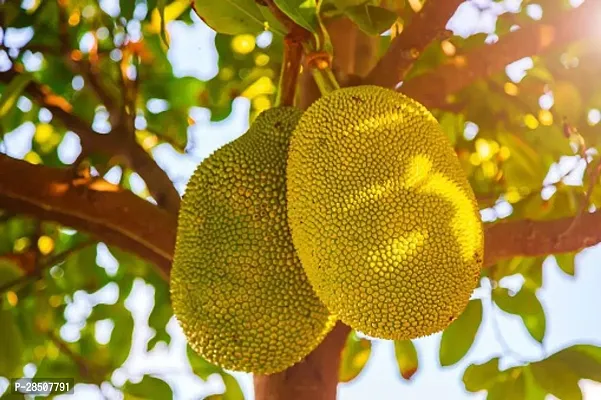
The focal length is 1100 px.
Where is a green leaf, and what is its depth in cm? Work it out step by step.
Pixel: (460, 334)
Opposite edges: (442, 365), (480, 300)
Apparent span = sqrt((480 - 442)^2 + (365 - 300)^2) = 75 px
Physical span ≈ 11.4 cm
Depth = focal length * physical span / apparent span = 1100 * 11.4 / 75 = 167.2 cm
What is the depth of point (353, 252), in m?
1.197
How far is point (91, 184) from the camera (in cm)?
148.9
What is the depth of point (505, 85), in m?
1.858
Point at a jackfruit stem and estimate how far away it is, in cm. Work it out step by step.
Pixel: (289, 71)
Opposite edges: (284, 105), (294, 37)
Apparent span = sqrt((294 - 284)^2 + (105 - 37)^2) = 69 px
Physical span ≈ 9.0 cm
Depth = focal length * physical span / apparent span = 1100 * 9.0 / 69 = 143.5 cm
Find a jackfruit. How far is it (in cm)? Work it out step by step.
Pixel: (245, 257)
Opposite edges: (249, 371), (255, 119)
Apparent span = sqrt((255 - 249)^2 + (371 - 119)^2) = 252 px
Physical span ≈ 30.5 cm
Depth = focal length * physical span / apparent span = 1100 * 30.5 / 252 = 133.1 cm
